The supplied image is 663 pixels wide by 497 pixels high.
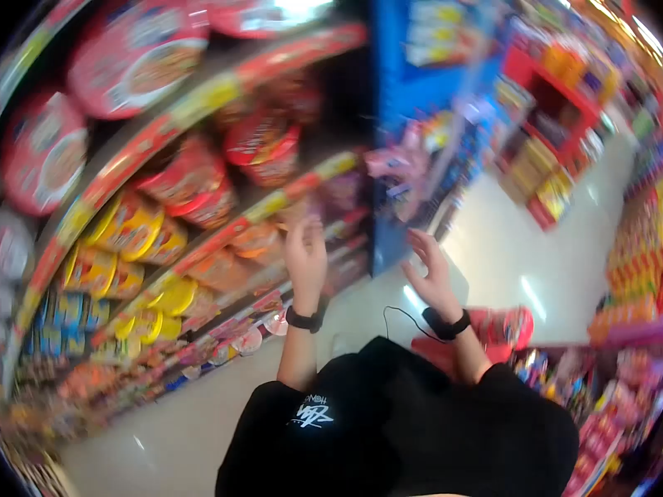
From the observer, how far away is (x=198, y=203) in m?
0.380

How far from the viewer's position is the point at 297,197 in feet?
1.771

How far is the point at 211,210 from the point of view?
412 mm

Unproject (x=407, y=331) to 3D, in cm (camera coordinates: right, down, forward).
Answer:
(42.9, 46.9, 134.3)

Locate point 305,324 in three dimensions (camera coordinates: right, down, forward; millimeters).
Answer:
(-41, 119, 389)

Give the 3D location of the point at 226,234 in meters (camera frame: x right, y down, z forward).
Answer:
(-0.213, -0.029, 0.487)

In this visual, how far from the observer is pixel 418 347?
1.389 meters

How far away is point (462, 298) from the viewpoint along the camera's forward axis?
4.403ft

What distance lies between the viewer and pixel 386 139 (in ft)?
1.418

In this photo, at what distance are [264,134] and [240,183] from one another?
0.158 metres

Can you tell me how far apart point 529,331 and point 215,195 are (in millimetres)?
947

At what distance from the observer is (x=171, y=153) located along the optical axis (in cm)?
26.9

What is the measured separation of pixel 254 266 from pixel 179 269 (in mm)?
249

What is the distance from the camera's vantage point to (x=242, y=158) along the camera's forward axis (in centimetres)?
38.4

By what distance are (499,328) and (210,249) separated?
0.899 meters

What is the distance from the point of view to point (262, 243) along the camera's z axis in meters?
0.616
